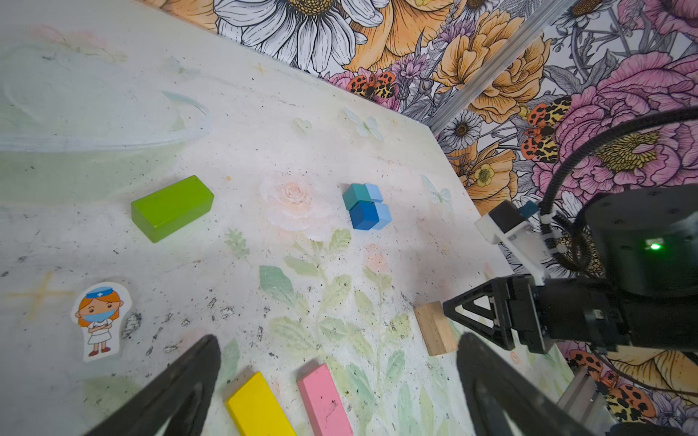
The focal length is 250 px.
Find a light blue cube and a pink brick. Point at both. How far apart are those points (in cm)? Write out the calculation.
Light blue cube: pixel (374, 193), depth ≈ 40.9 cm
Pink brick: pixel (323, 406), depth ≈ 22.2 cm
Gap across the image ≈ 20.5 cm
Depth gap = 40.9 − 22.2 = 18.7 cm
Total distance = √(gap across the image² + depth gap²) = √(20.5² + 18.7²) = 27.7 cm
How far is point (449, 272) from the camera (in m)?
0.461
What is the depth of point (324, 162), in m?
0.426
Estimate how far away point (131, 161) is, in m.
0.254
